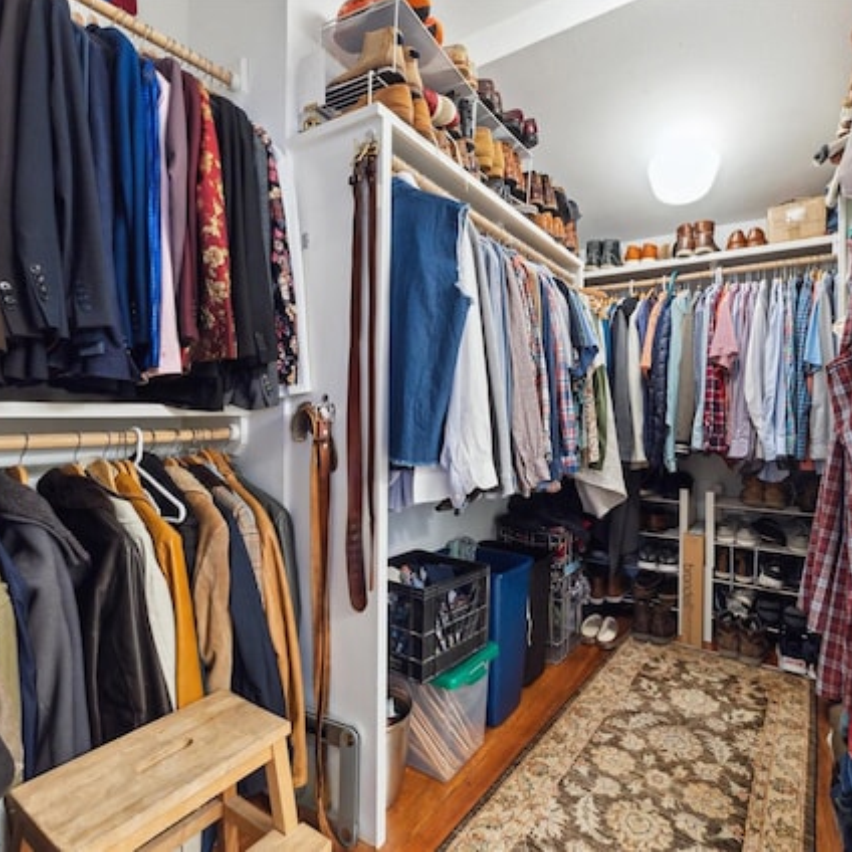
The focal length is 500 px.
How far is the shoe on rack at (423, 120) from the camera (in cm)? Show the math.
Endpoints: (413, 88), (436, 144)
Real size ≈ 16.5 cm
Size in the image = √((436 − 413)² + (144 − 88)²) = 61 px
Depth = focal length × real size / size in the image = 500 × 16.5 / 61 = 135.2 cm
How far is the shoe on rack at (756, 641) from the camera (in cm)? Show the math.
Endpoints: (754, 618), (754, 661)
Real size ≈ 19.8 cm
Size in the image = 661 − 618 = 43 px
Depth = focal length × real size / size in the image = 500 × 19.8 / 43 = 230.2 cm
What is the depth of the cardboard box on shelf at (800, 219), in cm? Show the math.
Endpoints: (766, 224), (826, 215)
Real size ≈ 28.4 cm
Size in the image = √((826 − 766)² + (224 − 215)²) = 61 px
Depth = focal length × real size / size in the image = 500 × 28.4 / 61 = 232.8 cm
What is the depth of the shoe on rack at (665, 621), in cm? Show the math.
Endpoints: (664, 596), (664, 640)
Real size ≈ 22.0 cm
Size in the image = 640 − 596 = 44 px
Depth = focal length × real size / size in the image = 500 × 22.0 / 44 = 250.0 cm
